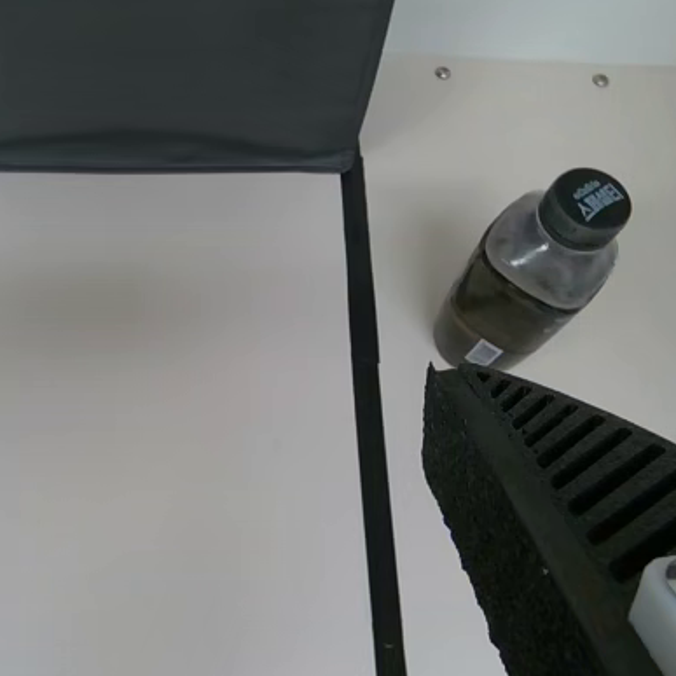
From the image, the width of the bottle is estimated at 6 cm.
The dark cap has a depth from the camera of 33 cm.
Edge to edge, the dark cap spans 4 cm.
